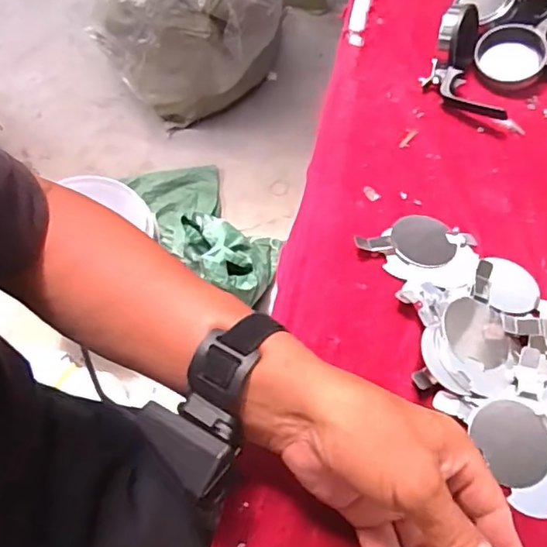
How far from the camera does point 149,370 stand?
0.36 meters

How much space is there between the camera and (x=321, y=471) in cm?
31.9

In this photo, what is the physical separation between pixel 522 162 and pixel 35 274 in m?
0.45

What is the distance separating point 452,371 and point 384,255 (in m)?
0.11

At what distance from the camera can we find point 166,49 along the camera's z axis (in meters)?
1.45

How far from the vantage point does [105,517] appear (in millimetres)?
444

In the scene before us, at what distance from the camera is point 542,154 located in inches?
21.66

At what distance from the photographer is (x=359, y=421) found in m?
0.30

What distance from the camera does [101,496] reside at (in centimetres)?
44.7

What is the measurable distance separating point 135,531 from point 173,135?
1.36 metres

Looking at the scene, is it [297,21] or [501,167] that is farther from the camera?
[297,21]

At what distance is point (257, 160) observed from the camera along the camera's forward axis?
5.179 ft

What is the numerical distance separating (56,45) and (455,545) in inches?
81.51

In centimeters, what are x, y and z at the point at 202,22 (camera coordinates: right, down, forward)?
(-17.7, -62.8, 137.2)

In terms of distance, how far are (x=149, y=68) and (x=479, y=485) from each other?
1.43m

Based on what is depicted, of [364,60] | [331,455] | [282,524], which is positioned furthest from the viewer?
[364,60]

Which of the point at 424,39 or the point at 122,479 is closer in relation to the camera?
the point at 122,479

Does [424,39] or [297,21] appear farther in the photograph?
[297,21]

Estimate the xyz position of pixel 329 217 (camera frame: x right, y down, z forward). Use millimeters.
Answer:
(50, -51, 501)

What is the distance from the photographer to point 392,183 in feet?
1.71

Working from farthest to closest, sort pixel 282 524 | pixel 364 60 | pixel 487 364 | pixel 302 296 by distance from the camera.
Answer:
pixel 364 60 > pixel 302 296 > pixel 487 364 > pixel 282 524

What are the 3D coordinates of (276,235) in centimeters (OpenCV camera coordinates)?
(0.7, -9.6, 140.0)

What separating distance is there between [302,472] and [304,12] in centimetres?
193.1
